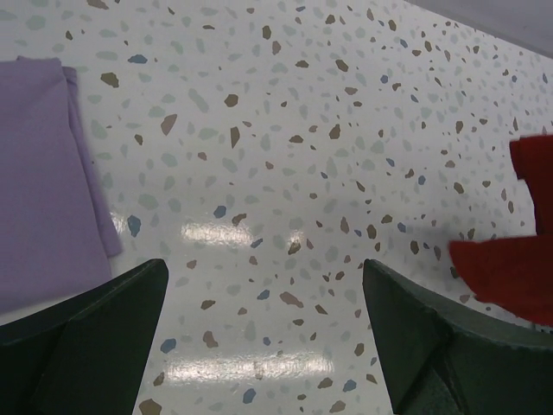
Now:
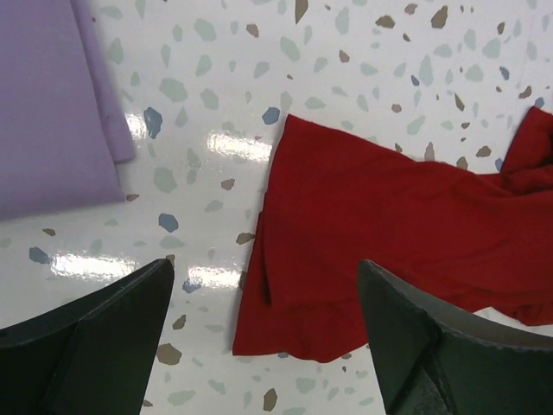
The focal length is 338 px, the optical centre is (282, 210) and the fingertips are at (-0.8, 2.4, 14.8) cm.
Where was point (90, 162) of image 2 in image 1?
[90, 258]
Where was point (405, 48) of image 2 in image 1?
[313, 154]
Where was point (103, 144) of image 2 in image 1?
[100, 245]
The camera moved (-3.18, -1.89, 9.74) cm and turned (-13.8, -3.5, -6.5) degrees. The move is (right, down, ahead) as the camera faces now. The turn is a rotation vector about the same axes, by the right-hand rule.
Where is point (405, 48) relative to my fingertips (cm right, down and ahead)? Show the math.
Same point in image 1: (313, 154)
Lens distortion: small
Corrected for the turn = (313, 154) rotated by (13.8, 3.5, 6.5) degrees = (349, 70)
Shift in x = 349 - 405 = -56 px
Pixels from centre = 349 - 282 = 67 px
Depth = (focal length · move right - pixels from centre · move ahead) / shift = (338 · (-3.18) - 67 · 9.74) / (-56) = (-1074.84 - 652.58) / (-56) = -1727.42 / (-56) = 30.8 cm
Right of the camera ≈ 11.4 cm
Down from the camera ≈ -14.8 cm
From the fingertips = (right, down, depth) - fingertips = (11.4, -14.8, 30.8) - (-0.8, 2.4, 14.8) = (12.2, -17.2, 16.0) cm
Is that point where the fingertips would close? no
